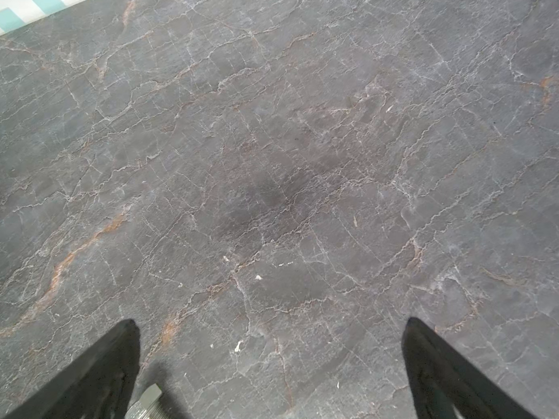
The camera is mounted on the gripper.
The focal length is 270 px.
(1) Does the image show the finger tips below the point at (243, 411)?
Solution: No.
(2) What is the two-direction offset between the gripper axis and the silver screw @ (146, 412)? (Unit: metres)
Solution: The gripper should go 0.079 metres to the left and 0.117 metres down.
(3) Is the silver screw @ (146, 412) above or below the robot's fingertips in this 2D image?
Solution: The silver screw @ (146, 412) appears below the robot's fingertips in the 2D image.
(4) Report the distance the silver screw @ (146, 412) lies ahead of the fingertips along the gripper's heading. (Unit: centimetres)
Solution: Estimated 3.5 centimetres.
